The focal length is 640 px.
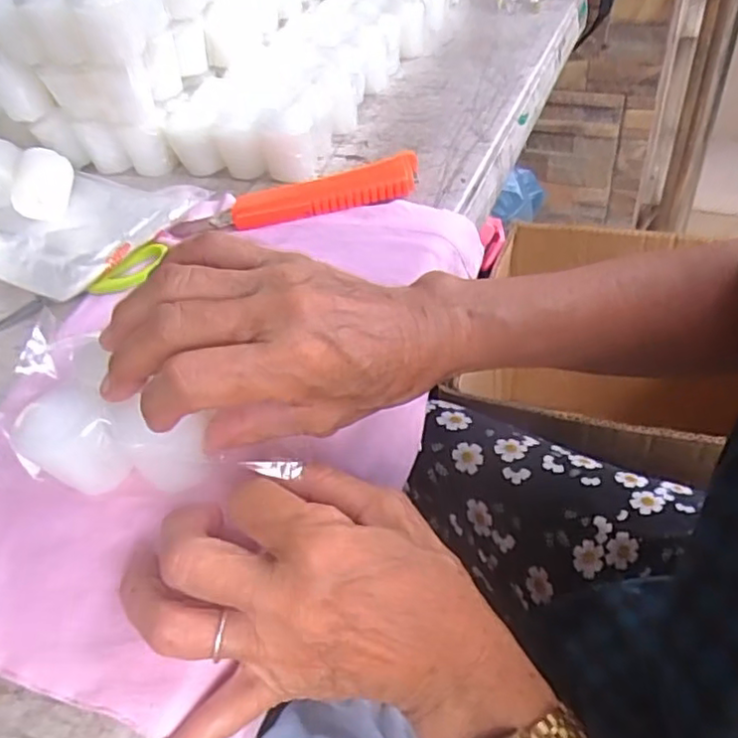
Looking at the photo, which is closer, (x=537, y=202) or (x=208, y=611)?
(x=208, y=611)

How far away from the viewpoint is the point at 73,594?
26.5cm

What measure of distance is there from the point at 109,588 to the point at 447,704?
5.55 inches

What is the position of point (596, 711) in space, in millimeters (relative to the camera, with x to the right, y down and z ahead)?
(117, 175, 328)

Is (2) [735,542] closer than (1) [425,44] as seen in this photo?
Yes

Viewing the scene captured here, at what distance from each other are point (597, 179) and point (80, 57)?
803 millimetres

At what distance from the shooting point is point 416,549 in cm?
24.7

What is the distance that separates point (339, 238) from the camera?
0.405 metres

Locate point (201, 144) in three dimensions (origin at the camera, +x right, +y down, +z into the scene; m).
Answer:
(-0.122, -0.165, 0.468)

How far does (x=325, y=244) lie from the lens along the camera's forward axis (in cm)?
40.4

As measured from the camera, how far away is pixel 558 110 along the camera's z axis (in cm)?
92.6

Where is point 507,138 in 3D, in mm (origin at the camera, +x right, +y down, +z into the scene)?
(112, -186, 505)

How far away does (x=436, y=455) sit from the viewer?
1.544 ft

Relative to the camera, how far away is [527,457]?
0.462 meters

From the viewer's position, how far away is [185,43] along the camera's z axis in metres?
0.486

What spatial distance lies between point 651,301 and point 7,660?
1.022 feet

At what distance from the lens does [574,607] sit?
0.398 metres

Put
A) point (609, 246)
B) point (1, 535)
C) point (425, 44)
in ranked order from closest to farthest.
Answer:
point (1, 535), point (425, 44), point (609, 246)

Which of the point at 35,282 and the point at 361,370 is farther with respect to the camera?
the point at 35,282

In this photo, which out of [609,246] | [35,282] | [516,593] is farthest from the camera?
[609,246]

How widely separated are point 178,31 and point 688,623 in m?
0.497

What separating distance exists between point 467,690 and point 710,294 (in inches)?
8.56

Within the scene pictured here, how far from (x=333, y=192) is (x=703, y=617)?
31.8 centimetres
